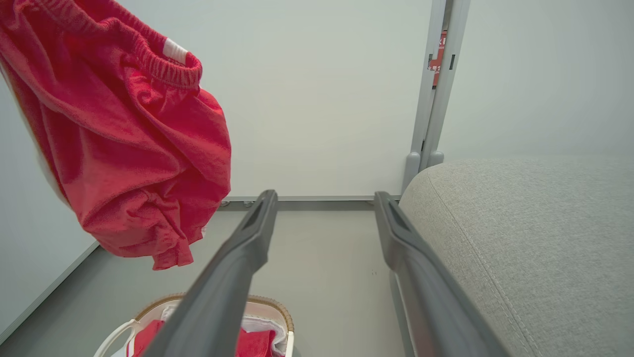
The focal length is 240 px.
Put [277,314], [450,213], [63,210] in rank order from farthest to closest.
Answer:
[63,210], [277,314], [450,213]

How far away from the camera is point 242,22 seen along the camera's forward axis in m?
0.59

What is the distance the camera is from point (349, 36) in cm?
59.1

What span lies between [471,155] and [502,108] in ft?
0.49

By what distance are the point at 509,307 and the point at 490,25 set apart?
0.64 meters

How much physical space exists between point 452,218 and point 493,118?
0.51 meters

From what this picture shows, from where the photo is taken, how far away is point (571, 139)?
2.214 feet

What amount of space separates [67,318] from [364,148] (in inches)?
37.52

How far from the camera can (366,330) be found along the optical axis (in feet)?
1.80

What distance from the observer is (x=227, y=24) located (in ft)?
1.94

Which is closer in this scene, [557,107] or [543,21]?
[543,21]

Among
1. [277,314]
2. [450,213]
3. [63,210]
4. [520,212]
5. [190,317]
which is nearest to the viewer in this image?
[190,317]

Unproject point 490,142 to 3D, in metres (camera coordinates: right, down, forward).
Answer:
(0.511, -0.158, 0.710)

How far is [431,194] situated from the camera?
0.41m

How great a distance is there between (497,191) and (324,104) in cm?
48.5

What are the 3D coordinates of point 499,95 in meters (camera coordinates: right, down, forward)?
(0.485, -0.266, 0.636)

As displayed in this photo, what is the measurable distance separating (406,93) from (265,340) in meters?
0.67

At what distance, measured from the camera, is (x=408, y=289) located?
0.237ft

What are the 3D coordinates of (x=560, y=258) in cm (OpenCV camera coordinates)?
(25.3, 6.5, 24.2)

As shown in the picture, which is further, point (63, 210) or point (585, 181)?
point (63, 210)

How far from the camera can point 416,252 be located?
74 millimetres

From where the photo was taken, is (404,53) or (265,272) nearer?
(404,53)

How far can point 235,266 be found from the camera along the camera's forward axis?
0.07 m
